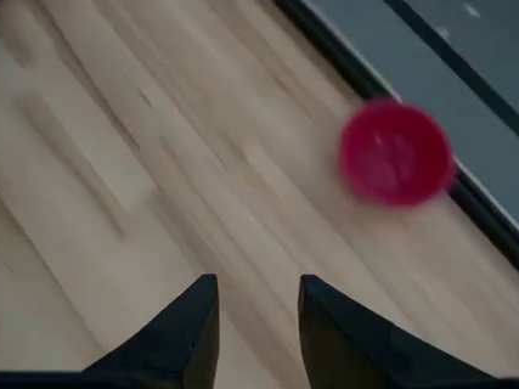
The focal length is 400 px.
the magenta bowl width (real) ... 11.4 cm.
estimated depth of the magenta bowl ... 41.5 cm.
